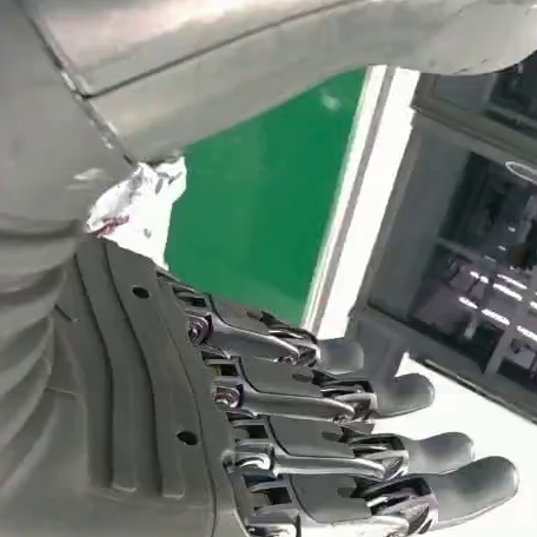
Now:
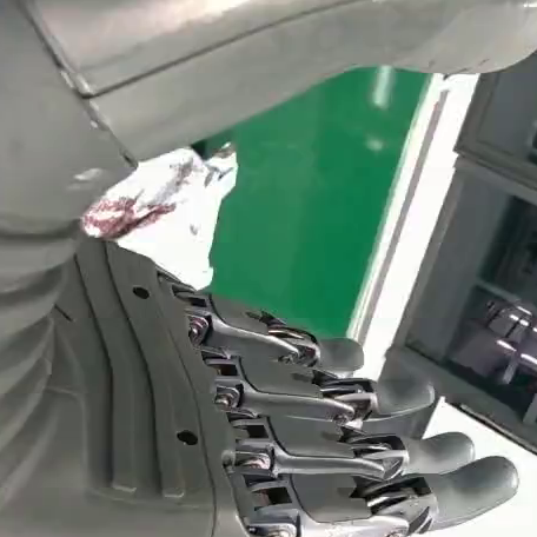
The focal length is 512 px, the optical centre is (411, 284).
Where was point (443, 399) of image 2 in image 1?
[409, 357]
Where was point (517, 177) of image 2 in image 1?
[475, 133]
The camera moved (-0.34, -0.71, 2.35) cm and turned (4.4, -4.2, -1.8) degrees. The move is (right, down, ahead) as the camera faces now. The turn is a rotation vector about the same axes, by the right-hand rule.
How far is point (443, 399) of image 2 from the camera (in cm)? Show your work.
Same point in image 1: (409, 357)
Lens distortion: small
With the camera's turn undone = (409, 357) rotated by (-4.4, 4.2, 1.8) degrees = (444, 398)
Shift in x = 444 - 443 = 1 px, too small to triangulate
Depth by eye ≈ 329.6 cm
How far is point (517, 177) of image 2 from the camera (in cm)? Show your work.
Same point in image 1: (475, 133)
Lens distortion: small
With the camera's turn undone = (475, 133) rotated by (-4.4, 4.2, 1.8) degrees = (516, 176)
Shift in x = 516 - 517 = -1 px, too small to triangulate
Depth by eye ≈ 316.7 cm
